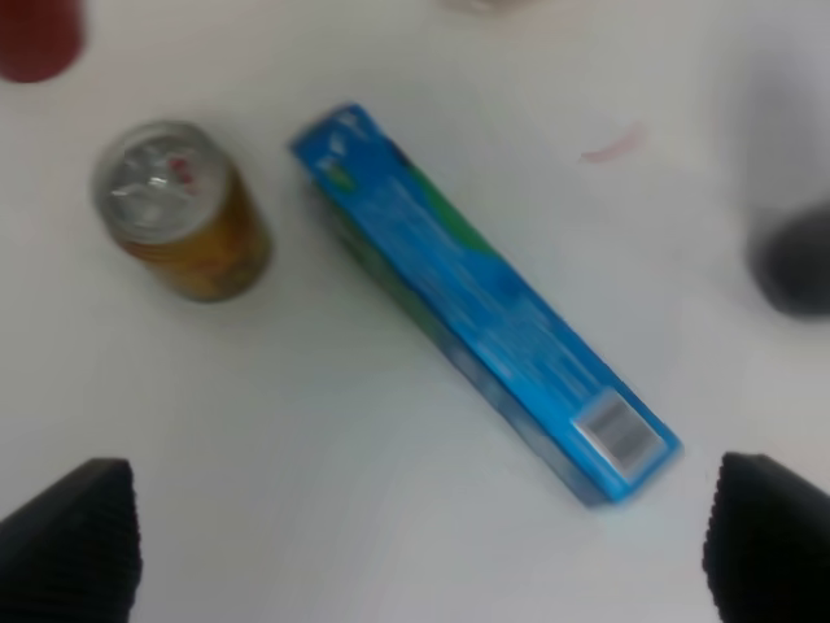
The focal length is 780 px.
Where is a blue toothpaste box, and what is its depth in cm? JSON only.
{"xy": [480, 299], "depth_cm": 36.6}
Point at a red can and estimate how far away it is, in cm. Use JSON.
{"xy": [39, 31], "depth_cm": 43.2}
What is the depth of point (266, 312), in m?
0.424
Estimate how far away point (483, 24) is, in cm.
47.2
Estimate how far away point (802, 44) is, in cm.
46.4
